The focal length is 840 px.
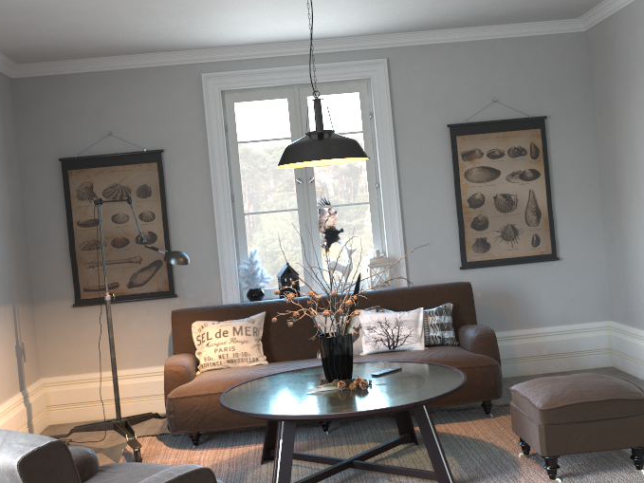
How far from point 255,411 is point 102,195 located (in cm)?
296

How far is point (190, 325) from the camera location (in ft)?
19.3

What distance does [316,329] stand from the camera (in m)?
5.90

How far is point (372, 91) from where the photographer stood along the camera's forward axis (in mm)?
6518

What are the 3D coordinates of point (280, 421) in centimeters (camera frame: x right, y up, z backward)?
(-20, -87, -407)

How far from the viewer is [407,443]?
496cm

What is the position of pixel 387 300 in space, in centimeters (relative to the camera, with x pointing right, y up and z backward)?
(46, -42, -596)

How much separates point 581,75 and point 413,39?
4.51 feet

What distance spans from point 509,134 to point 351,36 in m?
1.45

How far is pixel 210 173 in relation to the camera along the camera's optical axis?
6477mm

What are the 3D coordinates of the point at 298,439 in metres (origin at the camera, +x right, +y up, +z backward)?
(-0.15, -1.23, -5.27)

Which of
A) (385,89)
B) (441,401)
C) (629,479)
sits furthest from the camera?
(385,89)

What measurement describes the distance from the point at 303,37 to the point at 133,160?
5.24ft

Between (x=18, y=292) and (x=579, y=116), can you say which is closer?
(x=18, y=292)

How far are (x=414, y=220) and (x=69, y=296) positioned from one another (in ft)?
8.91

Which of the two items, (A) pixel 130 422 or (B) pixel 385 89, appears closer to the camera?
(A) pixel 130 422

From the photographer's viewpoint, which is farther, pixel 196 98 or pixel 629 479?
pixel 196 98

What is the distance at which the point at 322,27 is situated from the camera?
6034 millimetres

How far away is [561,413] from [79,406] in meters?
3.87

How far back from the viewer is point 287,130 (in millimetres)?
6547

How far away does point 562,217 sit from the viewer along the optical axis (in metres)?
6.63

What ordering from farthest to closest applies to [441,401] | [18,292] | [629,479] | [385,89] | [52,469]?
[385,89] > [18,292] > [441,401] > [629,479] > [52,469]

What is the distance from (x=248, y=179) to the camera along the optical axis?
6539mm
